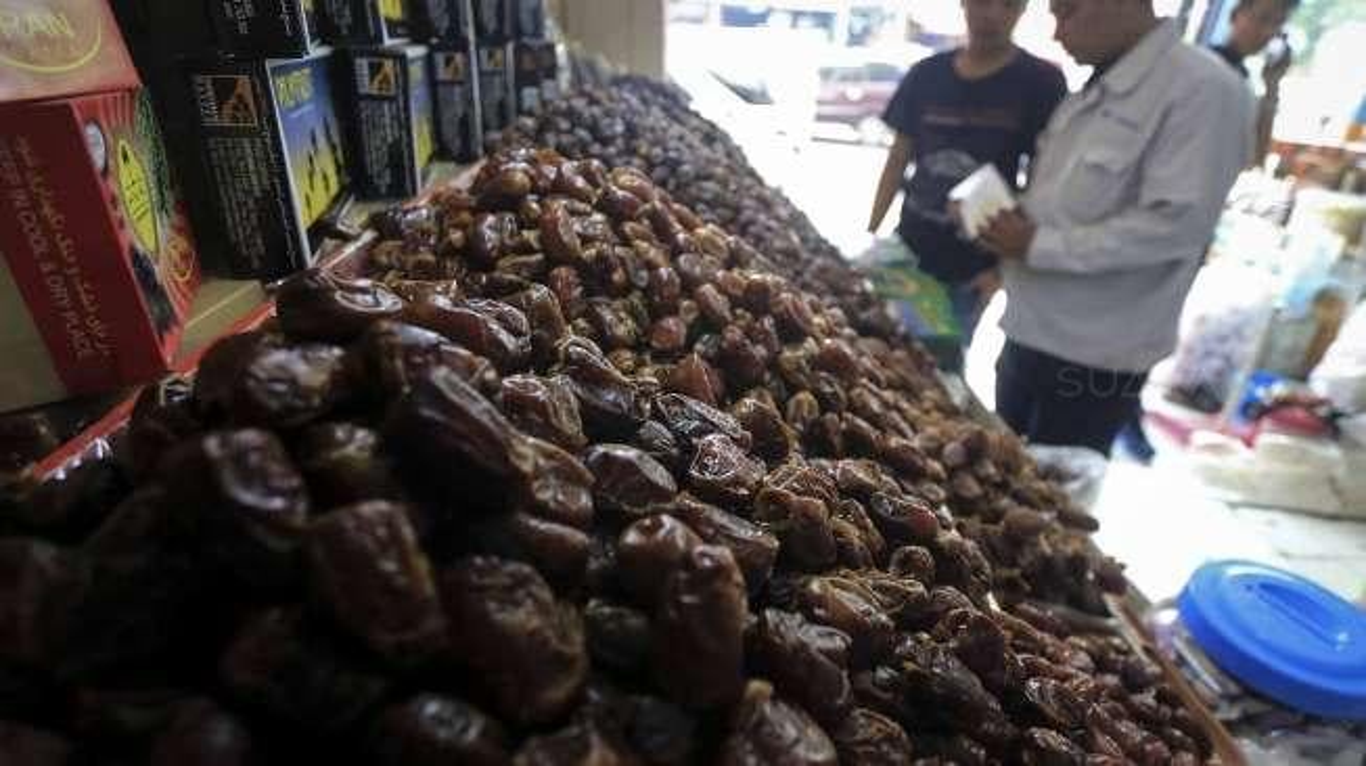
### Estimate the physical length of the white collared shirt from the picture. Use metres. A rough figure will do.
0.6

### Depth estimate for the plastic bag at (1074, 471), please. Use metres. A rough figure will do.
1.7

